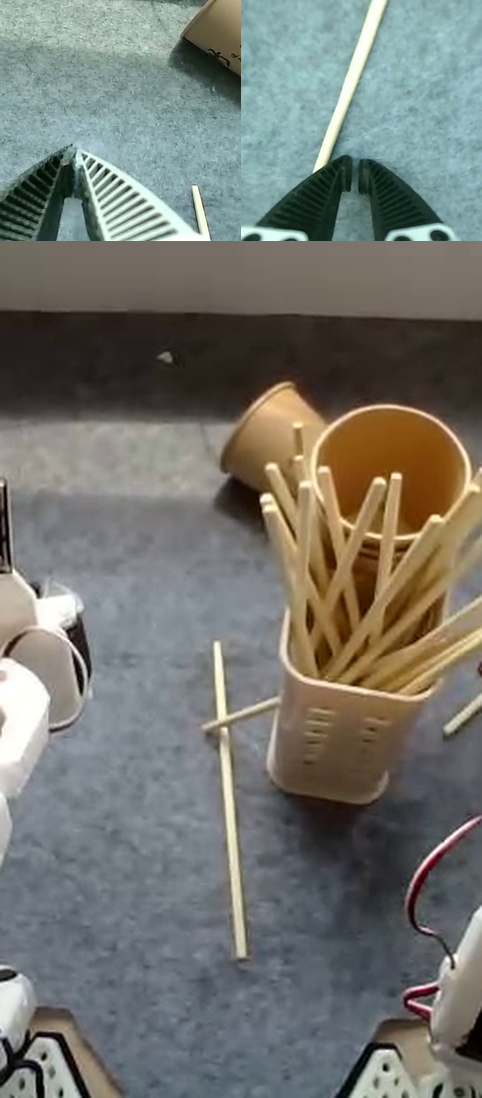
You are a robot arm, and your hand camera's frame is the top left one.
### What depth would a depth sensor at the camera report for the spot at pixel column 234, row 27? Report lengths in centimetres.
23.8

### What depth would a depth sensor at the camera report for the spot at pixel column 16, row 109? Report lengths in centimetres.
22.5

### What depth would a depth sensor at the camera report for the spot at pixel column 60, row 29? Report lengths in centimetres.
26.7

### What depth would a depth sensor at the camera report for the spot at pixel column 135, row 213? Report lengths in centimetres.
9.2

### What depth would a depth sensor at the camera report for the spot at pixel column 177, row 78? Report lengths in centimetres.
26.9

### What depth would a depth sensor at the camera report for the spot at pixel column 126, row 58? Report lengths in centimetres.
26.8

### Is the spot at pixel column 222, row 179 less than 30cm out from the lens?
yes

